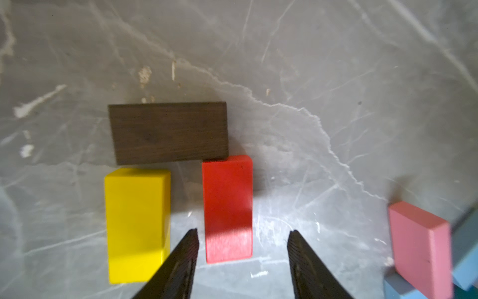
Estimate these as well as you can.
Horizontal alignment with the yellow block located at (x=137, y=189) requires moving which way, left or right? left
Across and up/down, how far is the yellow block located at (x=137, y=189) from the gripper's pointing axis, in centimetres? left by 5.6 centimetres, then up by 2.7 centimetres
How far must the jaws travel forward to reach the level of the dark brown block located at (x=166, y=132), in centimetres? 2.0 centimetres
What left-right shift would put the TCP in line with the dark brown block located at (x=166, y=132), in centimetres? left by 3.9 centimetres
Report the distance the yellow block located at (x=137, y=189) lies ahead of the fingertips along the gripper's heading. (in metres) 0.008 metres
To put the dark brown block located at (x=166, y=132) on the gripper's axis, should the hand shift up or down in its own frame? up
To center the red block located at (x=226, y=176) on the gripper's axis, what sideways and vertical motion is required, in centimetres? left by 0.8 centimetres, then up by 2.9 centimetres
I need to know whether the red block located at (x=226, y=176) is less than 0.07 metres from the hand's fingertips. yes
